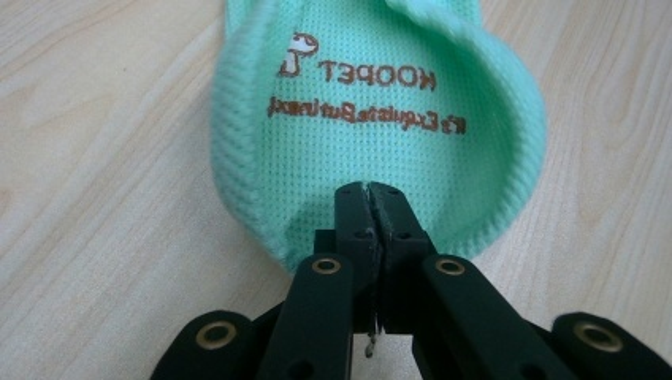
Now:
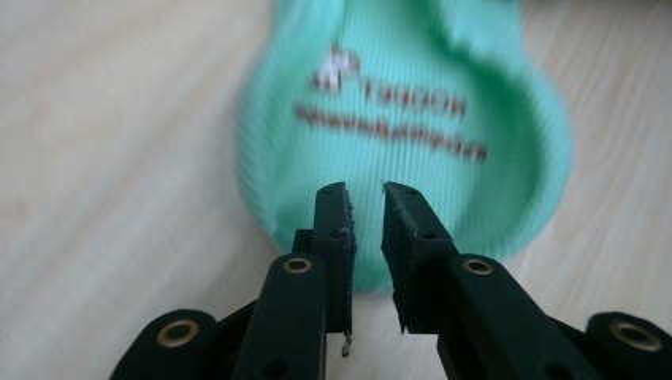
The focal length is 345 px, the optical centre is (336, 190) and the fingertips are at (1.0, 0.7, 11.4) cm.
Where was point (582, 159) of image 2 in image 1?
[600, 141]
